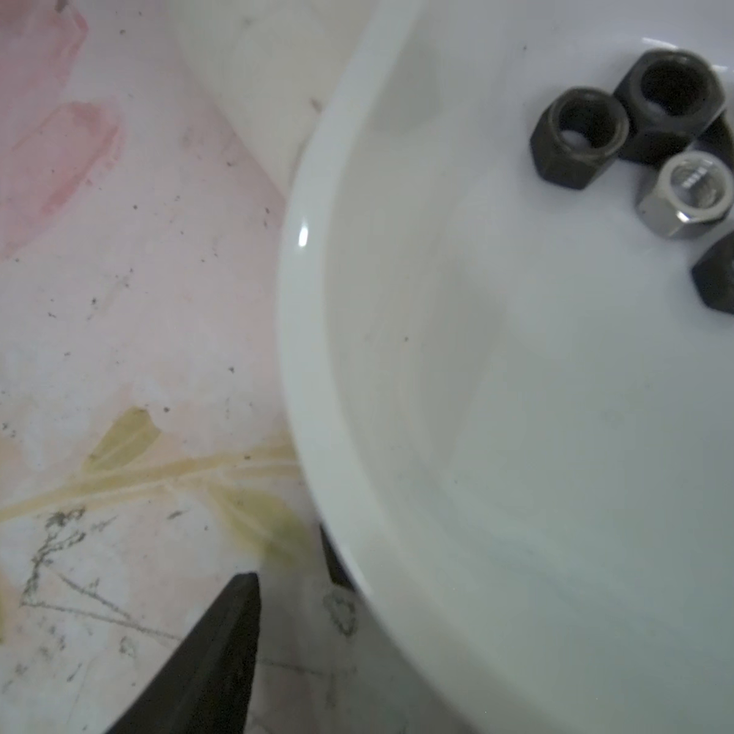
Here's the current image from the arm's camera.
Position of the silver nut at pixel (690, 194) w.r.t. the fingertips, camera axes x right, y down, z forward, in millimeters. [87, -92, 15]
